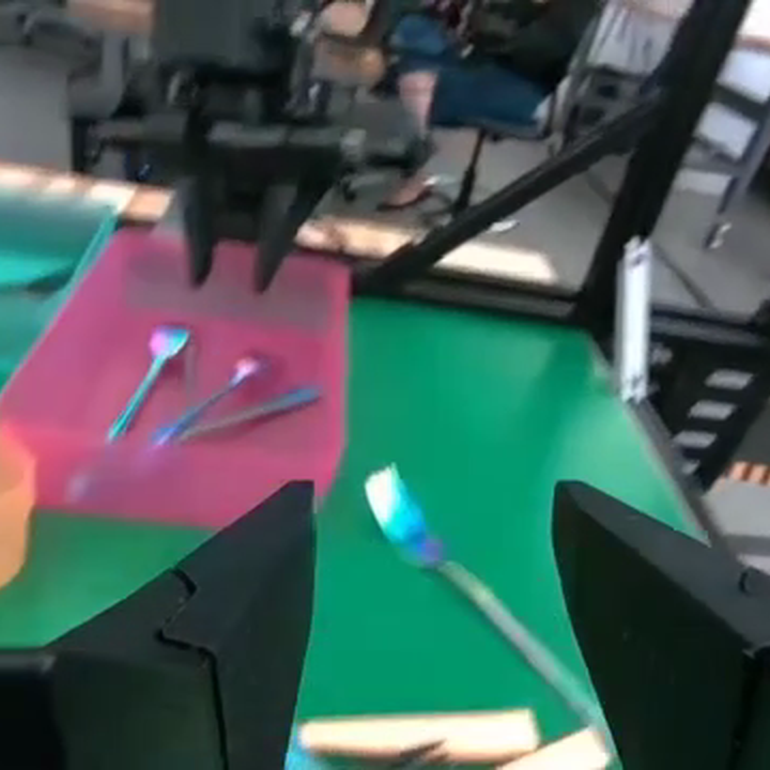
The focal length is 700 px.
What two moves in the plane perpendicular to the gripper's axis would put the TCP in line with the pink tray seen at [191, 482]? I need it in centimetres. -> The gripper should go 11.0 cm to the left and 12.0 cm down.
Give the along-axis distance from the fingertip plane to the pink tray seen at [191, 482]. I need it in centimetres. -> Roughly 24.1 cm.
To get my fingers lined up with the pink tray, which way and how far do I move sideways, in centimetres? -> Something like 11.0 cm to the left.
